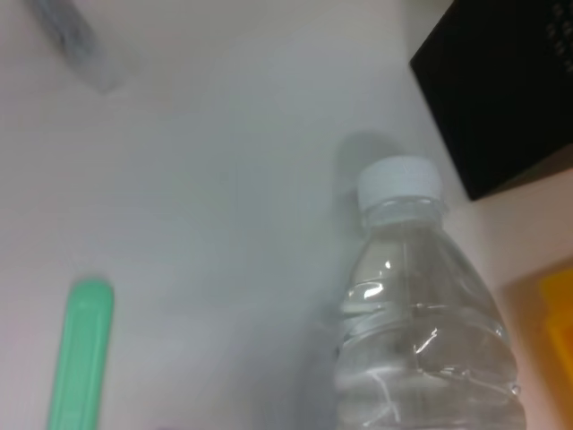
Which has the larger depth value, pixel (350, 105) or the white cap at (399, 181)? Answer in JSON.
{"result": "pixel (350, 105)"}
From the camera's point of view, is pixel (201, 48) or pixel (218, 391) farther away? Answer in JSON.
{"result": "pixel (201, 48)"}
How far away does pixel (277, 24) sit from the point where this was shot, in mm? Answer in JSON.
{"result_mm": 242}
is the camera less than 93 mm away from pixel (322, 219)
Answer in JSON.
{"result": false}
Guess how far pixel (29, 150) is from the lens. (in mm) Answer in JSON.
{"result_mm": 208}
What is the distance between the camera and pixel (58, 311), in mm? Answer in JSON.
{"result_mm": 195}
